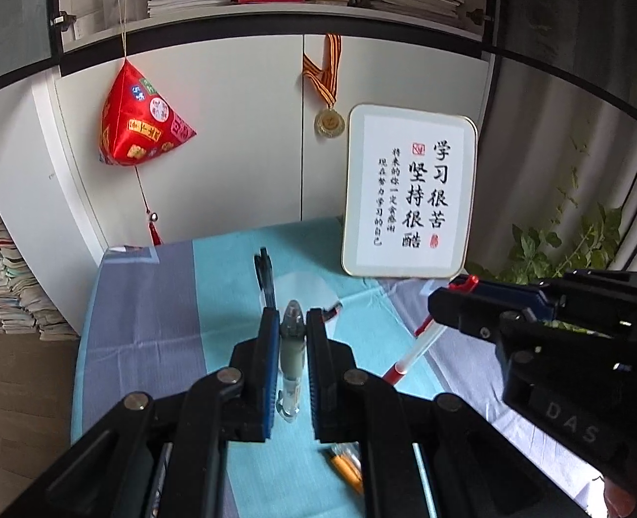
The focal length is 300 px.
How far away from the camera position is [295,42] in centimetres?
48.1

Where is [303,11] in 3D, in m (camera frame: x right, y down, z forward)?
(-0.020, -0.481, 0.446)

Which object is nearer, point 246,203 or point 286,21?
point 286,21

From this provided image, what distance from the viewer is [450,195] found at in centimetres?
40.2

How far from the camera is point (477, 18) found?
54.1 cm

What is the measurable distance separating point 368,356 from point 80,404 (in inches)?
14.13

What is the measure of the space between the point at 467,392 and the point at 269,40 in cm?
65.6

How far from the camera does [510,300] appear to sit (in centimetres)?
12.2

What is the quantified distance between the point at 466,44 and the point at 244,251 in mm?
753

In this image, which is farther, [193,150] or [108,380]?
[193,150]

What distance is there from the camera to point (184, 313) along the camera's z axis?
37.1cm

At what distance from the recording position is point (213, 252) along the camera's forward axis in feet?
1.51

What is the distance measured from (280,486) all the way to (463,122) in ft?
1.64

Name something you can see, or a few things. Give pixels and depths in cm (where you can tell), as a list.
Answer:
- medal [329, 121]: 61.1 cm
- clear green-barrelled pen [291, 354]

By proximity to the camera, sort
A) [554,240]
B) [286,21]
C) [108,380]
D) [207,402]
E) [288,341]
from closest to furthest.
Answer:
[207,402], [288,341], [108,380], [286,21], [554,240]

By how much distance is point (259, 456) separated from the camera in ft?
0.83

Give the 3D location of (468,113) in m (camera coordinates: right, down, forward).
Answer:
(0.426, -0.394, 0.702)

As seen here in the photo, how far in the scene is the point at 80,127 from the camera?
17.19 inches
